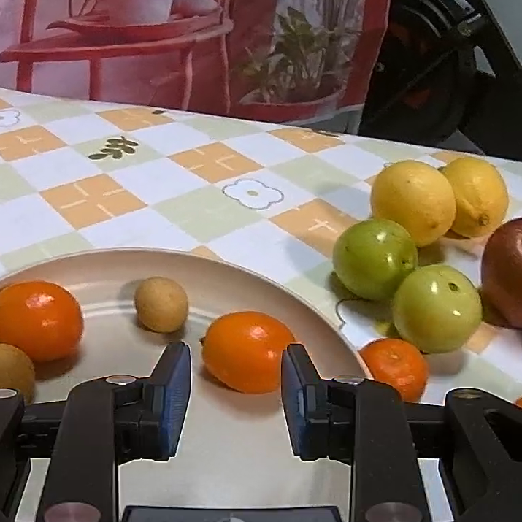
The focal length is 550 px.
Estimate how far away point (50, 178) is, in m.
0.387
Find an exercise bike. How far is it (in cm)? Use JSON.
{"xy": [427, 87], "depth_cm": 138.2}
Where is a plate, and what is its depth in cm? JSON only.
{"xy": [233, 460], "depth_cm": 21.1}
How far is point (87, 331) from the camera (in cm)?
25.7
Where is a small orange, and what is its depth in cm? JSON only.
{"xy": [244, 344], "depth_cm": 22.7}
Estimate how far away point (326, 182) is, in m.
0.428
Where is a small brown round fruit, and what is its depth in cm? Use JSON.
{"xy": [160, 298], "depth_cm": 25.7}
